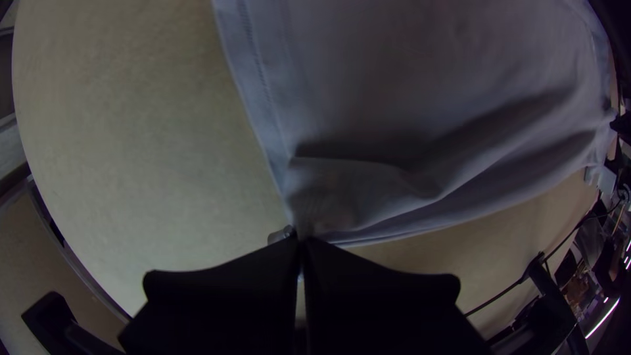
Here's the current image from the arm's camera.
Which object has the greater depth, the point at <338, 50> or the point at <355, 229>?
point at <355, 229>

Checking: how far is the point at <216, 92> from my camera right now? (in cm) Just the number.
10.5

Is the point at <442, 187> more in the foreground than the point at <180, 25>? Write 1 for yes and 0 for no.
0

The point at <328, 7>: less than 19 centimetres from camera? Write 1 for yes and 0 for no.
1

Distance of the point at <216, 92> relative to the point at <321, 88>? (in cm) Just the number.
5.3

